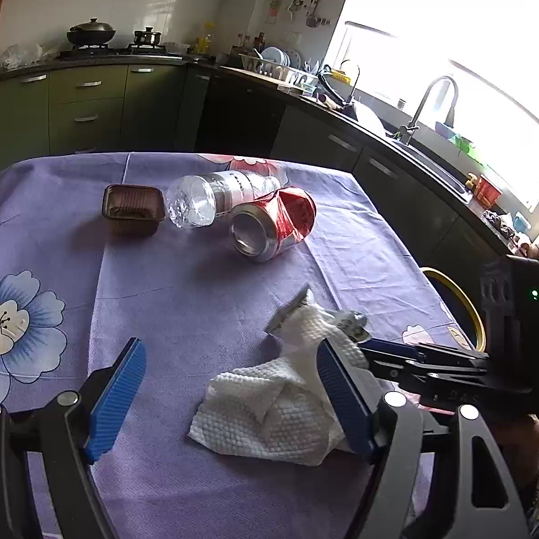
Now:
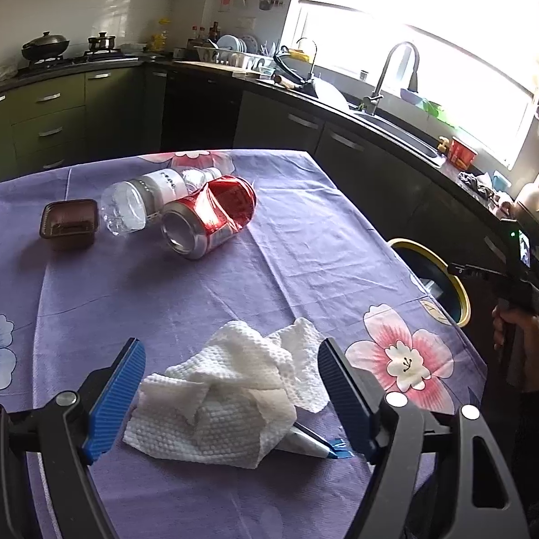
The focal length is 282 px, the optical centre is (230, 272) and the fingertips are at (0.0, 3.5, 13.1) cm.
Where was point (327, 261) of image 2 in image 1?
[372, 280]
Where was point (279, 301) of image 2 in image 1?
[334, 312]
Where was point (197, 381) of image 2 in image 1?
[272, 379]
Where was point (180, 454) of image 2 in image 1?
[248, 450]
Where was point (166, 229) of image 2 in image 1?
[235, 229]
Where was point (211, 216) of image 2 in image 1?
[280, 223]
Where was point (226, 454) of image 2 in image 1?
[293, 451]
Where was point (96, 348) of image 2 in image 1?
[160, 338]
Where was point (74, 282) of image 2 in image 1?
[135, 268]
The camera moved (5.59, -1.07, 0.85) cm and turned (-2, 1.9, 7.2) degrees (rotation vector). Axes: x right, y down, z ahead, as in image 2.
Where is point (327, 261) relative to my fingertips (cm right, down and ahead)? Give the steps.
In image 1: (372, 280)
Lens distortion: too large to triangulate
Depth by eye: about 34.5 cm
Right of the camera: about 12.3 cm
Down from the camera: about -1.3 cm
Offset = (right, down, depth) - fingertips = (12.3, -1.3, 34.5) - (0.0, 3.5, 13.1) = (12.3, -4.8, 21.4) cm
Would the fingertips close on that exact spot? no
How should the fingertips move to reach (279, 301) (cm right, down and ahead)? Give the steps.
In image 1: (334, 312)
Lens distortion: too large to triangulate
Depth by eye: about 28.6 cm
Right of the camera = (x - centre x) * depth / focal length = (279 - 230) * 28.6 / 282 = 5.0 cm
Down from the camera = (y - centre y) * depth / focal length = (301 - 272) * 28.6 / 282 = 2.9 cm
Offset = (right, down, depth) - fingertips = (5.0, 2.9, 28.6) - (0.0, 3.5, 13.1) = (5.0, -0.6, 15.5) cm
Would the fingertips close on that exact spot? no
